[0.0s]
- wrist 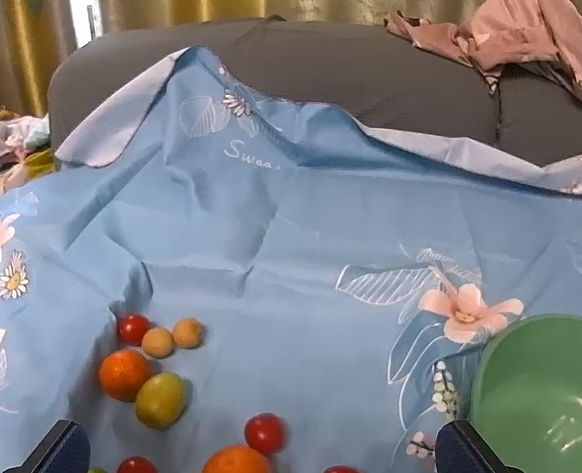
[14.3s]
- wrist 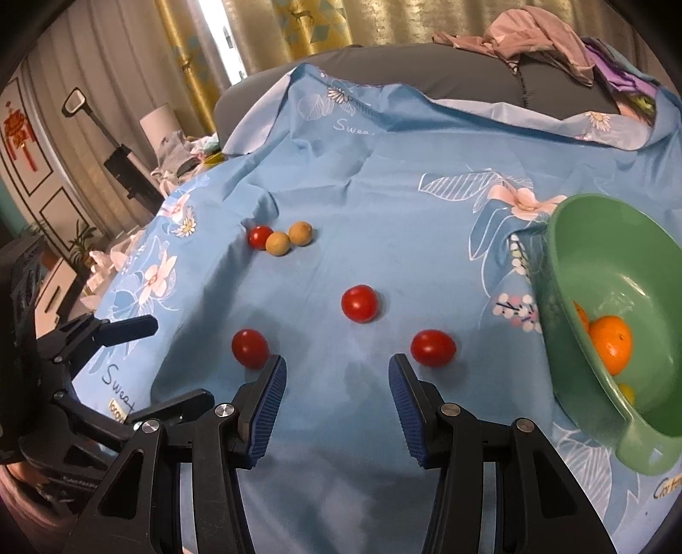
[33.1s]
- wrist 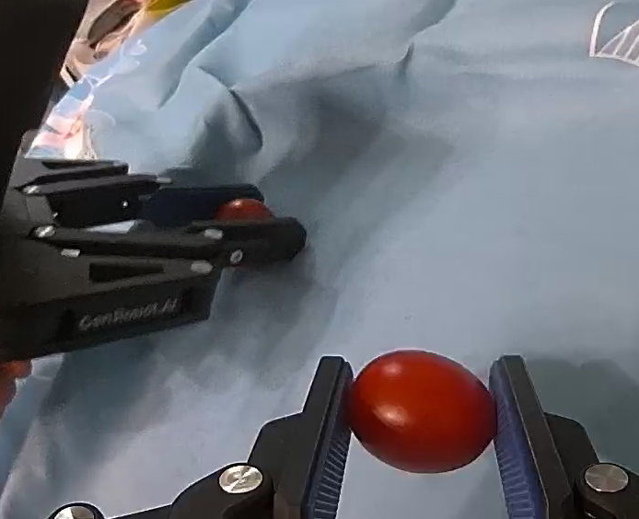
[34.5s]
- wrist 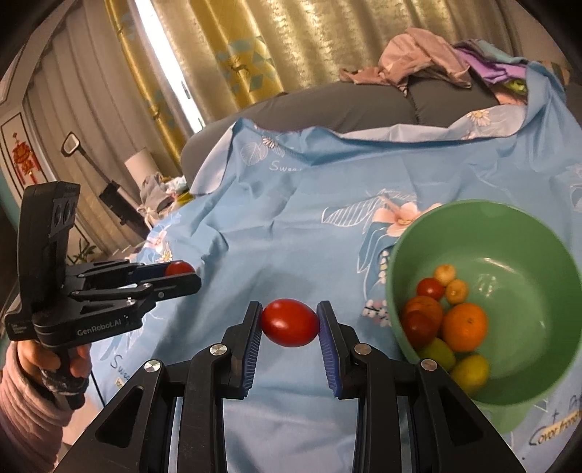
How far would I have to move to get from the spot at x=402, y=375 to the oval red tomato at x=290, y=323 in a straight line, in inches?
2.2
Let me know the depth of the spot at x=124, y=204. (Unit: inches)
44.6
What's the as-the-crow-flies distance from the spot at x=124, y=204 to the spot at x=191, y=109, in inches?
28.8
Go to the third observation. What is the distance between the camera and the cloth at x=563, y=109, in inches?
7.8
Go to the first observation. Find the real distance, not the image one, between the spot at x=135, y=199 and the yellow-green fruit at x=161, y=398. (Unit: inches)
13.2
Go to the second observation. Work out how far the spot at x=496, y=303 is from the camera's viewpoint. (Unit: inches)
6.4
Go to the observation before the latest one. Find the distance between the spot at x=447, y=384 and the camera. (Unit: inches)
4.2
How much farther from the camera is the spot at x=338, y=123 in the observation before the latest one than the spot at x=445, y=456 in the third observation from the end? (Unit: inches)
8.2
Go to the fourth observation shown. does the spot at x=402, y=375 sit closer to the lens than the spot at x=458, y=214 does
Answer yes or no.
Yes.
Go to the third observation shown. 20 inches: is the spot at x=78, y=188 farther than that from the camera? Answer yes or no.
No.
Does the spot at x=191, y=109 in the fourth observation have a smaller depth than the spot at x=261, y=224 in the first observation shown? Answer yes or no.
No.
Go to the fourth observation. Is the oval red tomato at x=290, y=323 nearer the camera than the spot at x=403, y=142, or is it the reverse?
oval red tomato at x=290, y=323
